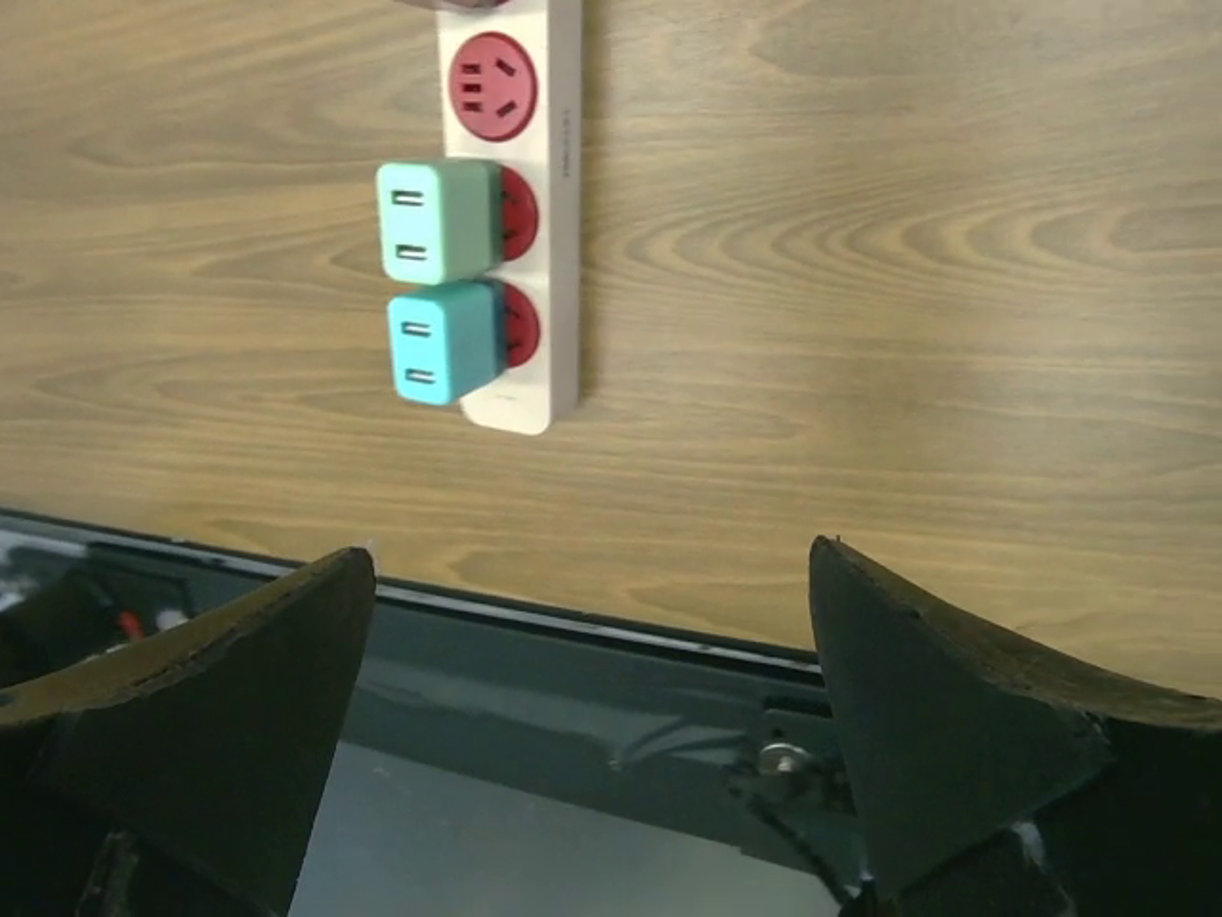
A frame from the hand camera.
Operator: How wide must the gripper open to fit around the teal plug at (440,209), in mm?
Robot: 44 mm.
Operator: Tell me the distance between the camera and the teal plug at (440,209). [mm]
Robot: 252 mm.
